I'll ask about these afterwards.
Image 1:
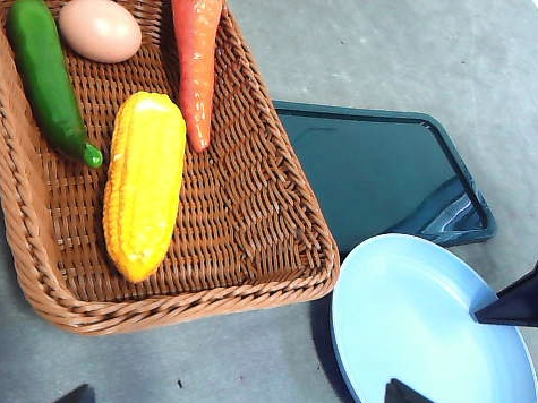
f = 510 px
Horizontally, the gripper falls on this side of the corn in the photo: right
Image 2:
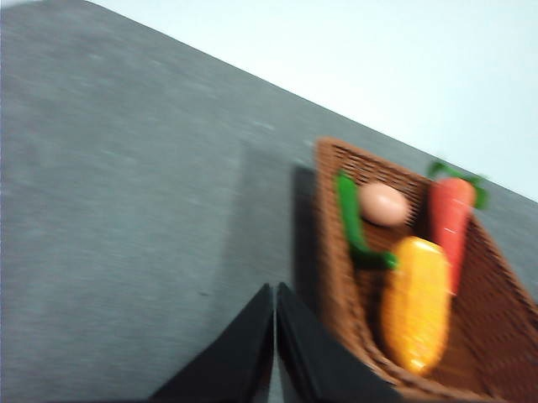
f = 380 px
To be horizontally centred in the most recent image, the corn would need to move left.
